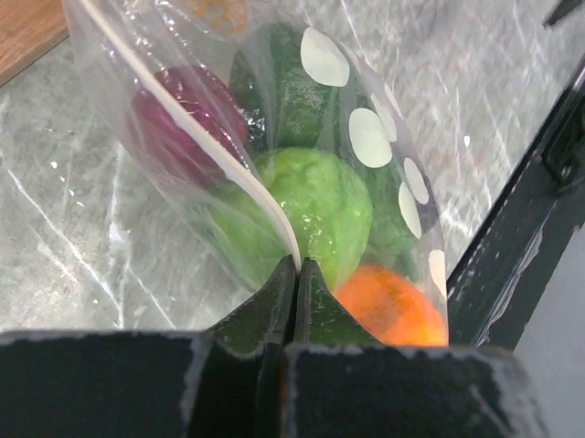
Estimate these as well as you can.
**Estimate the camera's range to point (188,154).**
I'd say 15.8 centimeters.

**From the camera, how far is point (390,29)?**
It's about 36.9 centimeters away.

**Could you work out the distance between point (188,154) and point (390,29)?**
Looks like 29.4 centimeters.

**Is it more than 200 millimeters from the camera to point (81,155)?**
yep

